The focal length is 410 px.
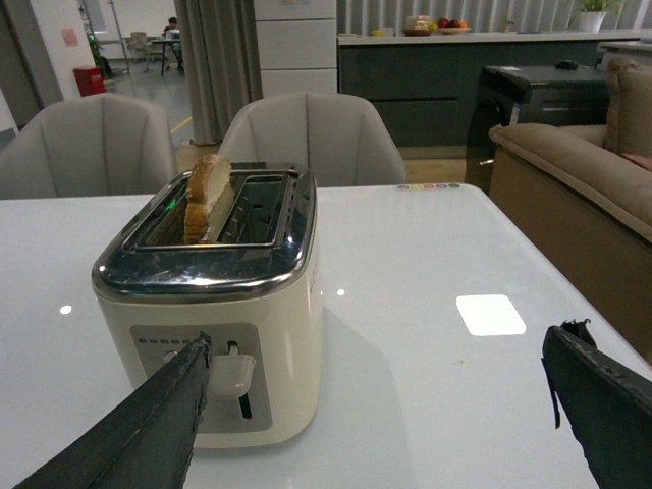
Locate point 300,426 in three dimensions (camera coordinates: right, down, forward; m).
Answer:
(-0.023, 0.147, 0.334)

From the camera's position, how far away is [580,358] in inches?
3.36

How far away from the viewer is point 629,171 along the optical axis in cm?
107.1

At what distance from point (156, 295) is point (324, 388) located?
22.7 centimetres

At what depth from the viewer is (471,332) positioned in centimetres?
48.3

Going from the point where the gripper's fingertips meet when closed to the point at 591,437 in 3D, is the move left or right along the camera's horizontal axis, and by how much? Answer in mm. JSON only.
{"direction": "right", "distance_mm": 48}

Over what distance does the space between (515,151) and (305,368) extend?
1468 millimetres

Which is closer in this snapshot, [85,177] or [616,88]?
[85,177]

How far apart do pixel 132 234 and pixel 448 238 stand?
511 millimetres

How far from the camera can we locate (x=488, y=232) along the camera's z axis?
27.41 inches

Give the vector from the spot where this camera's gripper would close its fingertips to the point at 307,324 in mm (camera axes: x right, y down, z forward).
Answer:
(-23, 34, 203)

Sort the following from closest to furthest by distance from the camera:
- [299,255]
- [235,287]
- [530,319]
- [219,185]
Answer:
[235,287]
[299,255]
[219,185]
[530,319]

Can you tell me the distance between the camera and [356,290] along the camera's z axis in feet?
1.835

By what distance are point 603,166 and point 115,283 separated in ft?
4.219

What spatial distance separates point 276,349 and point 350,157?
0.824m

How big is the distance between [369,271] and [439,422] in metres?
0.260

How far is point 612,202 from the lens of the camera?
3.422ft

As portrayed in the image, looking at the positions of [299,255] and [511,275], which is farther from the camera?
[511,275]

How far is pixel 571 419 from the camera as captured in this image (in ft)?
0.296

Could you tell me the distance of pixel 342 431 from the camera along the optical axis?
0.374m

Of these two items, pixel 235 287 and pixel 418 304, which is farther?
pixel 418 304

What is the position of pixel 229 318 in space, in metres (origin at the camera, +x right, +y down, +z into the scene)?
(-0.062, 0.044, 0.256)

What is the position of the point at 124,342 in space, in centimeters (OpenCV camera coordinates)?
(-13.7, 6.4, 27.3)

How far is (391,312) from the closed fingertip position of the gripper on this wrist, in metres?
0.430

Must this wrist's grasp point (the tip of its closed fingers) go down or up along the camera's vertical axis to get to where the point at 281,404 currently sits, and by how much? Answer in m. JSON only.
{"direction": "down", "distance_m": 0.096}

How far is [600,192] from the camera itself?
3.573ft

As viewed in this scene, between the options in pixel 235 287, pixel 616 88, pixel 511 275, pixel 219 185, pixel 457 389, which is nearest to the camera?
pixel 235 287
